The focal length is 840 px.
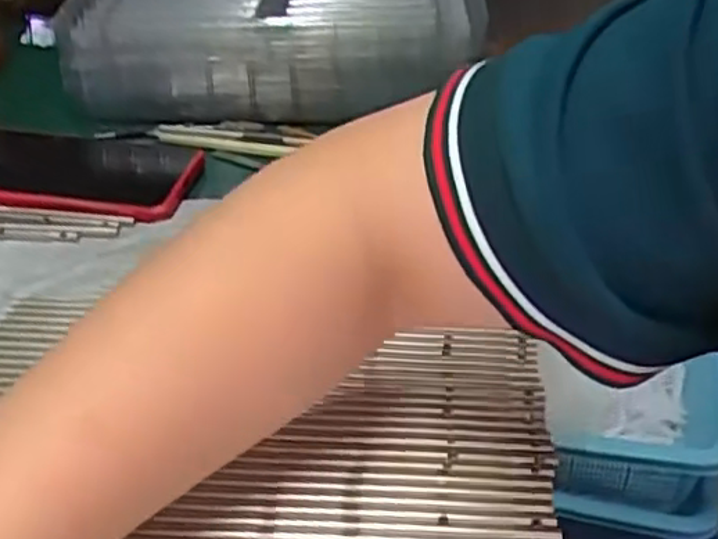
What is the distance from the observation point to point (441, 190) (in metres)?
0.248

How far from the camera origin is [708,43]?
0.666 feet

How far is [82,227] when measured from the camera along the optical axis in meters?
0.465

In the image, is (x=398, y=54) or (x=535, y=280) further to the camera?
(x=398, y=54)

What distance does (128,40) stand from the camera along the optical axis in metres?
0.543

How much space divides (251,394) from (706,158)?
0.156 metres

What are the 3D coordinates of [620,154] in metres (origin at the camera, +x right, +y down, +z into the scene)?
(0.068, -0.030, 0.221)

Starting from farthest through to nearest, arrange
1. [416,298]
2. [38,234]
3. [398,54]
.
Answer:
[398,54], [38,234], [416,298]

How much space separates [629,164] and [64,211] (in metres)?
0.345

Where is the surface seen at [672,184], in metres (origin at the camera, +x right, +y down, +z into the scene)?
(0.080, -0.022, 0.215)

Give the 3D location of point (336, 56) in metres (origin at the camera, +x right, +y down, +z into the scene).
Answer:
(-0.015, -0.137, 0.548)

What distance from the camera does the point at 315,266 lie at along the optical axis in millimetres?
267

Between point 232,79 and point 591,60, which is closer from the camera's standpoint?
point 591,60

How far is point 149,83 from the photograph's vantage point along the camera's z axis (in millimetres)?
561

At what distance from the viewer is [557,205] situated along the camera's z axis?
0.231 meters

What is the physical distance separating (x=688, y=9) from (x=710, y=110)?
2.7 centimetres

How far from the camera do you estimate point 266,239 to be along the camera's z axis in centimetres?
26.4

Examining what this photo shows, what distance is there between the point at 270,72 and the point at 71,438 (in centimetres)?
36.4

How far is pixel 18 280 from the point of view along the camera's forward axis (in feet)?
1.394

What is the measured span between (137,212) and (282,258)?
0.768 ft

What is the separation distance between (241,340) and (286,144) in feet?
0.980

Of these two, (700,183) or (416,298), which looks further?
(416,298)

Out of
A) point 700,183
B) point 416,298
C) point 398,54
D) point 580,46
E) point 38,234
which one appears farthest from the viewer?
point 398,54
